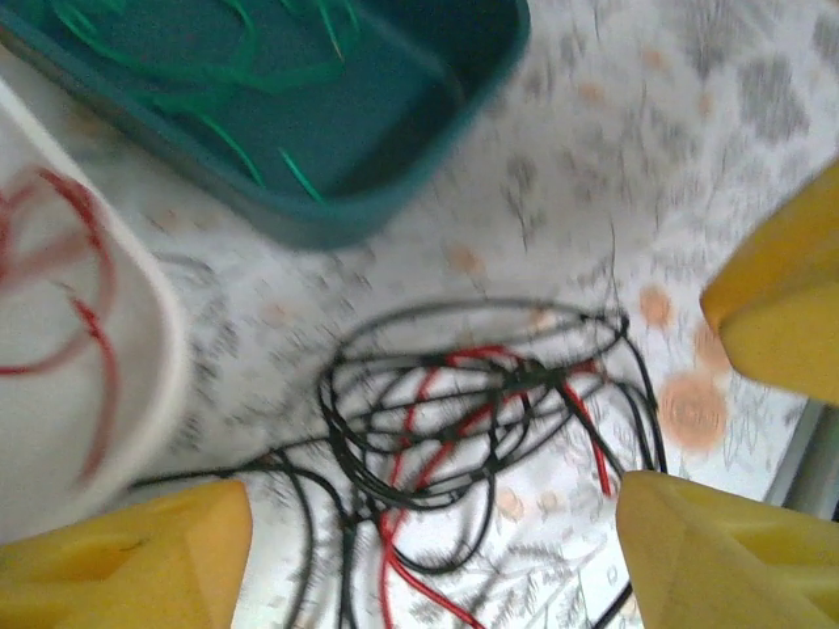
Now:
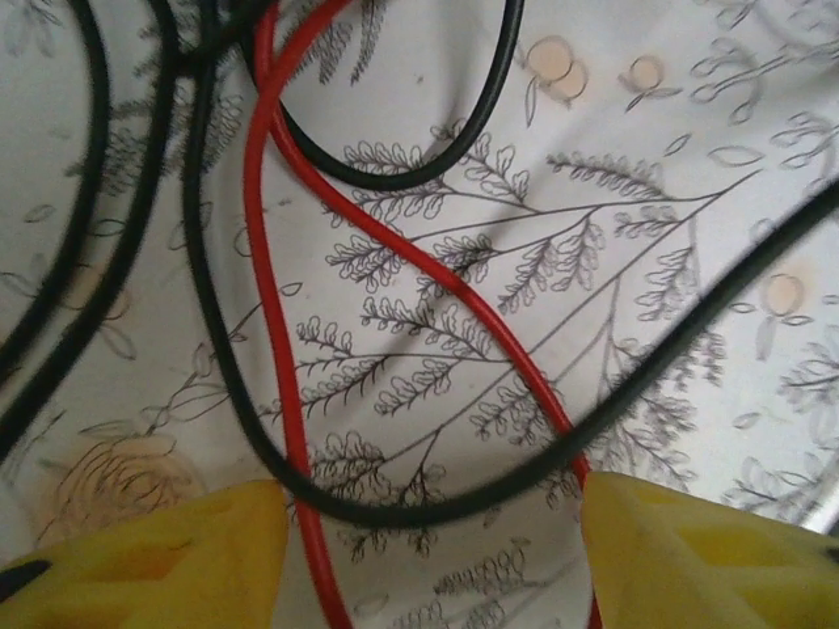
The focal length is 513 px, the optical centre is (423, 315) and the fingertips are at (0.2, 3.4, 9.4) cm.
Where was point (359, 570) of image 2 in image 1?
out of view
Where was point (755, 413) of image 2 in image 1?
out of view
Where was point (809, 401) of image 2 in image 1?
out of view
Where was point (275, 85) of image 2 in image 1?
[390, 539]
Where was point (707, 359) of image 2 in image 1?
out of view
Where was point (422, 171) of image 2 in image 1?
[452, 563]
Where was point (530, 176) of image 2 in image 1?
[500, 558]
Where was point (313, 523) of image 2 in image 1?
out of view
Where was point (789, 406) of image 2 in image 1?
out of view
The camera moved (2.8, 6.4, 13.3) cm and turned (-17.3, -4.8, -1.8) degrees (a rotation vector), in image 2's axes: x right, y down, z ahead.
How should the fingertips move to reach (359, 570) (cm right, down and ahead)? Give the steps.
Match in image 1: out of view, so can't triangulate
Depth ≈ 10.0 cm
Right of the camera = (x − centre x) × depth / focal length = (359 − 423) × 10.0 / 513 = -1.2 cm
Down from the camera = (y − centre y) × depth / focal length = (570 − 315) × 10.0 / 513 = 5.0 cm
From the fingertips = (right, down, depth) − fingertips = (-1.2, 5.0, 10.0) − (0.2, 3.4, 9.4) = (-1.4, 1.6, 0.6) cm
Between the fingers? maybe
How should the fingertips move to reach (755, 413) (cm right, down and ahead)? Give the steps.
Match in image 1: out of view, so can't triangulate
Depth ≈ 10.8 cm
Right of the camera = (x − centre x) × depth / focal length = (755 − 423) × 10.8 / 513 = 7.0 cm
Down from the camera = (y − centre y) × depth / focal length = (413 − 315) × 10.8 / 513 = 2.1 cm
From the fingertips = (right, down, depth) − fingertips = (7.0, 2.1, 10.8) − (0.2, 3.4, 9.4) = (6.8, -1.3, 1.4) cm
Between the fingers? no
